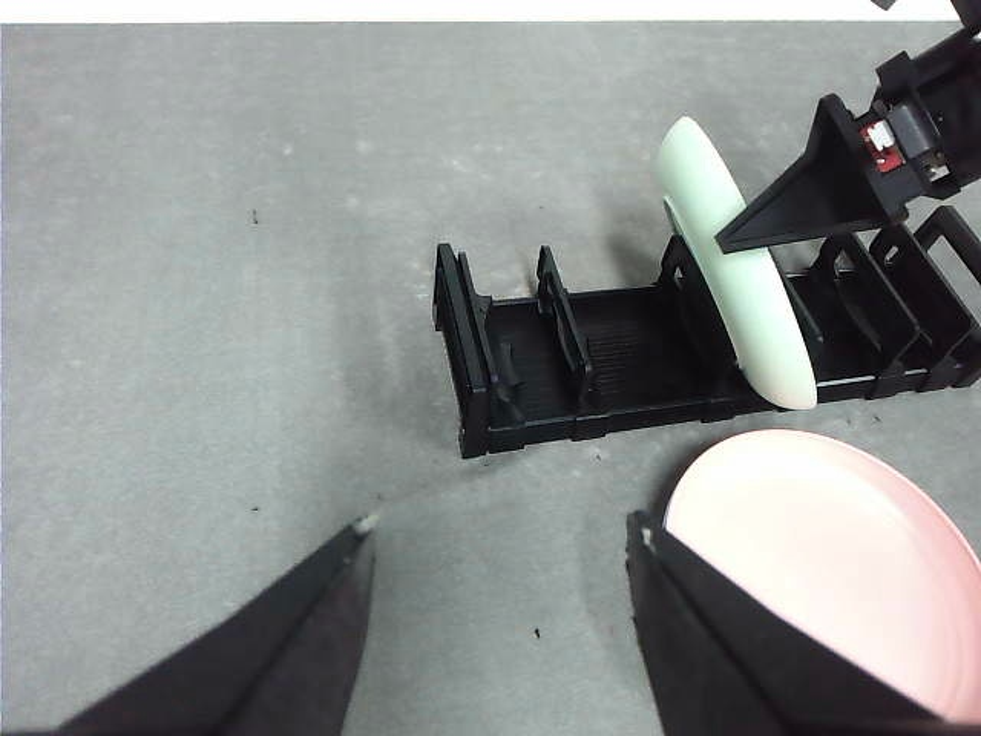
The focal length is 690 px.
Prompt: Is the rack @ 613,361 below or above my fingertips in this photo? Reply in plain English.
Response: In the photo, the rack @ 613,361 is above the fingertips.

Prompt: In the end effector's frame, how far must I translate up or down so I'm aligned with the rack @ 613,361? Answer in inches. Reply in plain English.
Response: The up/down offset of the rack @ 613,361 from the tool axis, in the gripper's frame, is 3.9 in down.

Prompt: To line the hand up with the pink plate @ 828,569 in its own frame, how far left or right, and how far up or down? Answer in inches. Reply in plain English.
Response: The alignment correction needed for the pink plate @ 828,569 in the gripper frame is 7.9 in to the right and 7.8 in down.

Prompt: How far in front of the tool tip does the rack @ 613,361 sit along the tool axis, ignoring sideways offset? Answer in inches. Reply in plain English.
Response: Counting only the direction the gripper points, the rack @ 613,361 is ahead of the jaw tips by 14.4 in.

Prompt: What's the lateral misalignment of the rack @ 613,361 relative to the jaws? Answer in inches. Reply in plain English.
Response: The side offset from the fingertips to the rack @ 613,361 works out to 3.1 in to the right.

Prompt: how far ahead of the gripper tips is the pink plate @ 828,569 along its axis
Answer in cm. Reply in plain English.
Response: The fingertips would draw even with the pink plate @ 828,569 after a forward move of 25.7 cm.

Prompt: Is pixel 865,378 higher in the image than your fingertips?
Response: Yes.

